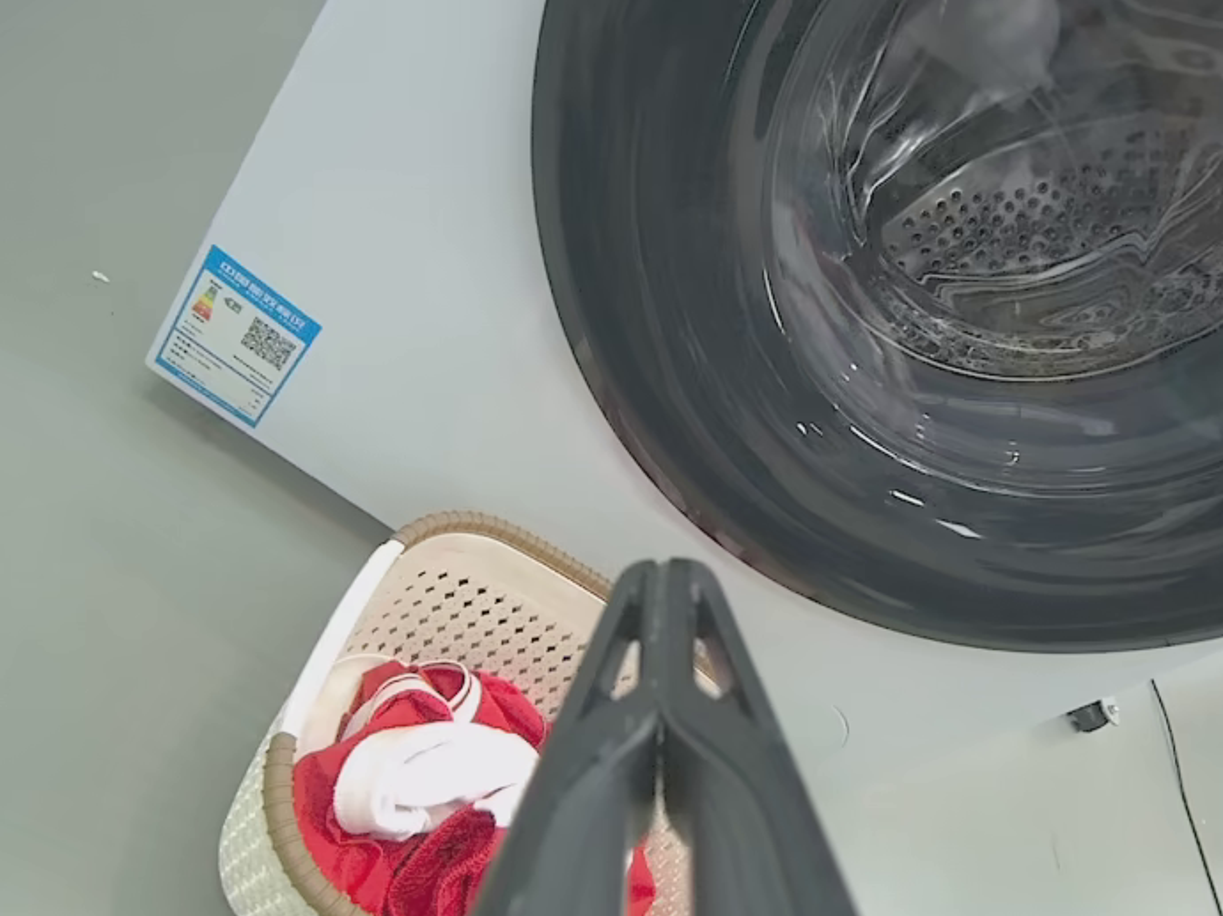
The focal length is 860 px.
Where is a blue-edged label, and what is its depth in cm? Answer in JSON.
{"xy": [238, 337], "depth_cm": 50.4}
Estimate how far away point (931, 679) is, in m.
0.59
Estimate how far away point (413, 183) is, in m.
0.42
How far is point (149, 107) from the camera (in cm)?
67.5
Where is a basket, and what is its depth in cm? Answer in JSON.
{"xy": [467, 594], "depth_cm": 52.7}
